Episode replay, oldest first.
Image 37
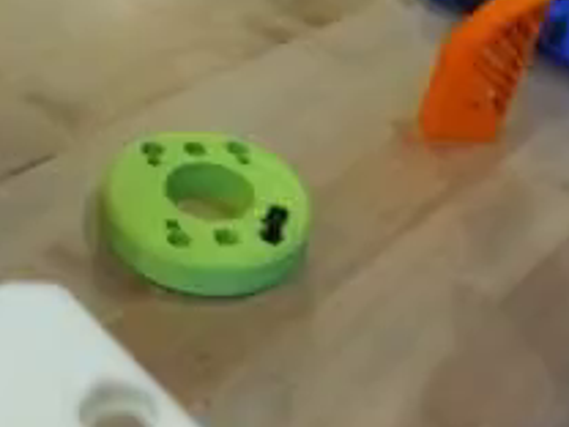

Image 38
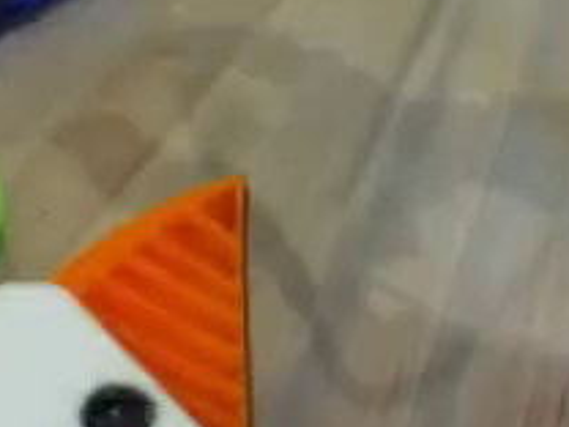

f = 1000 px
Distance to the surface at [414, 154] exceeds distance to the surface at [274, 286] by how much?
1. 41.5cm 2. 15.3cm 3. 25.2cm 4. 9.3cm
4.

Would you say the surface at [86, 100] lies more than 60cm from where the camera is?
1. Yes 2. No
2.

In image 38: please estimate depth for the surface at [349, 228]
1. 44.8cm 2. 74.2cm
1.

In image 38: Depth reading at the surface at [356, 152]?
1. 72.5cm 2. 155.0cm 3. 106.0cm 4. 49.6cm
4.

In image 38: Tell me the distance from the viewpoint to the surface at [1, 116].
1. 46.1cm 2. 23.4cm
1.

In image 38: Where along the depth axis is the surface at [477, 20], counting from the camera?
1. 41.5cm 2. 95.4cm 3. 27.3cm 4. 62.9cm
4.

